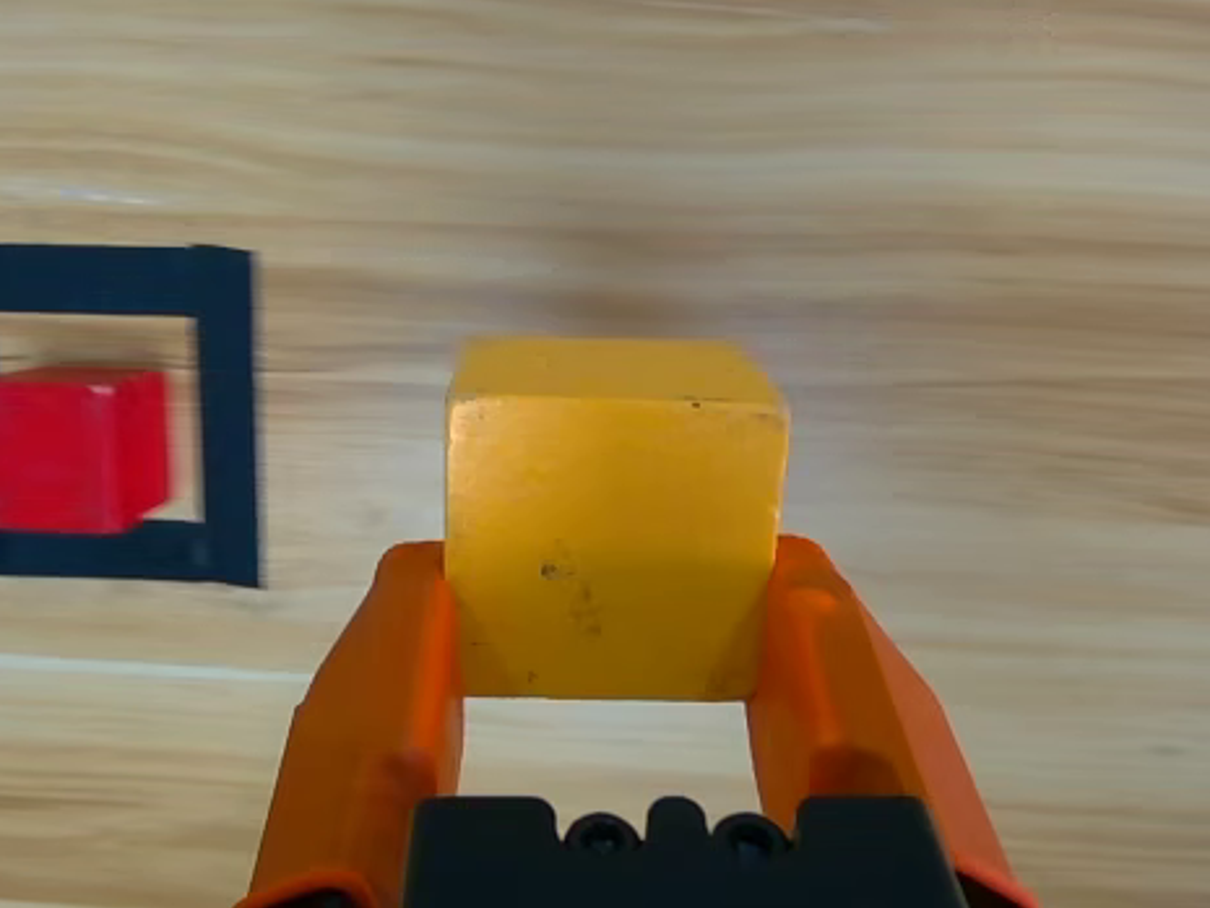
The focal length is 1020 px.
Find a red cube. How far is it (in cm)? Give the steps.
Pixel: (66, 443)
Opposite edges: (63, 368), (63, 532)
Apparent span = 532 - 368 = 164 px
True span: about 4.4 cm
Distance from the camera = focal length * true span / apparent span = 1020 * 4.4 / 164 = 27.4 cm
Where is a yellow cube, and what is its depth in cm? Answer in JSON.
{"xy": [615, 485], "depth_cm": 12.2}
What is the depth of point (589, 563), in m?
0.126
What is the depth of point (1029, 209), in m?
0.279
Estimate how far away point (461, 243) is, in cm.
28.9
